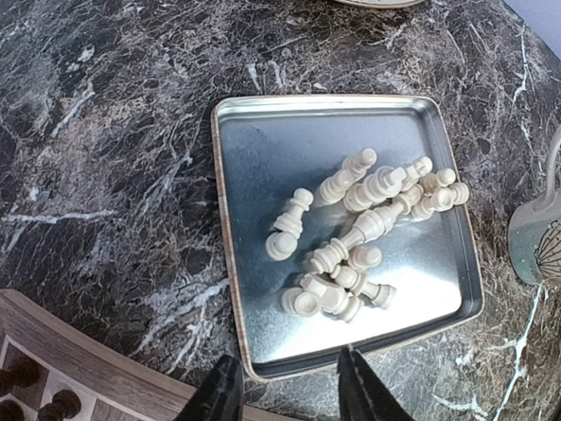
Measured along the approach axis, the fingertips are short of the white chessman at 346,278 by 3.3 in.
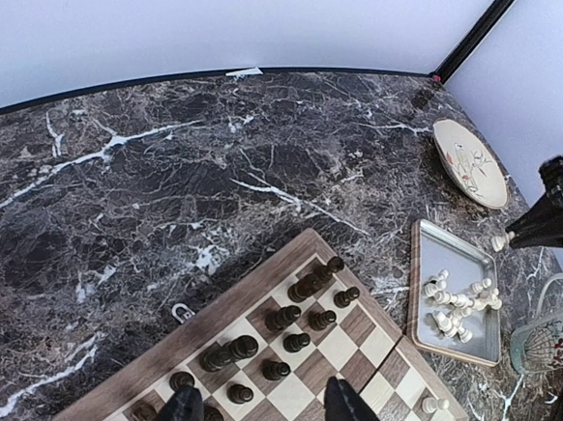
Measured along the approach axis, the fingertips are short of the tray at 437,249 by 11.4 in.
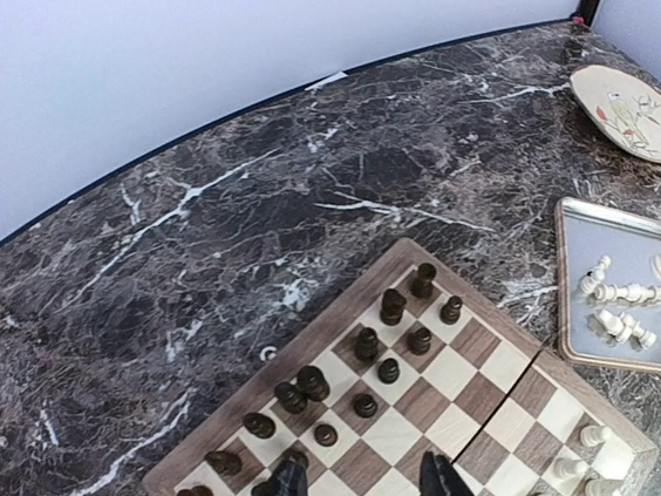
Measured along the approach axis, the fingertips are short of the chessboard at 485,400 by 5.5 in.
